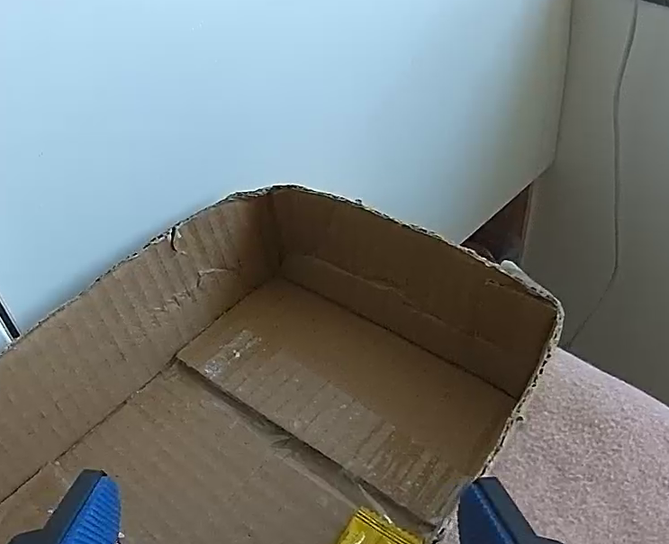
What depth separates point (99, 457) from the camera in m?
0.223

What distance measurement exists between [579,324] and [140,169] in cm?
64.7

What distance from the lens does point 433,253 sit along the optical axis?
0.237 meters

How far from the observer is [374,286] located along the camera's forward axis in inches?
10.70

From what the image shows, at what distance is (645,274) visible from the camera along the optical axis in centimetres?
60.3

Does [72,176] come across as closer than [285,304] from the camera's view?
Yes

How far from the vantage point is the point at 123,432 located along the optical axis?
0.234m

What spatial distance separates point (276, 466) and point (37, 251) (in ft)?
0.460

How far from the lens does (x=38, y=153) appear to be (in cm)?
20.1

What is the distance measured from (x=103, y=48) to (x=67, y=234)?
84 mm

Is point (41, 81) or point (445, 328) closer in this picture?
point (41, 81)

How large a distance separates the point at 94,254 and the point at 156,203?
0.039 meters

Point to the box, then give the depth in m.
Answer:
(64, 381), 0.219 m

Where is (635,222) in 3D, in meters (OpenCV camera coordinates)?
(0.356, -0.066, 0.587)

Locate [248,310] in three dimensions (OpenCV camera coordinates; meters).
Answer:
(-0.045, 0.020, 0.288)

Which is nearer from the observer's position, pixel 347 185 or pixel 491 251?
pixel 347 185

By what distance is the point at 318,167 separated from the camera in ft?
1.122

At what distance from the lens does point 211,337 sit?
0.274 metres
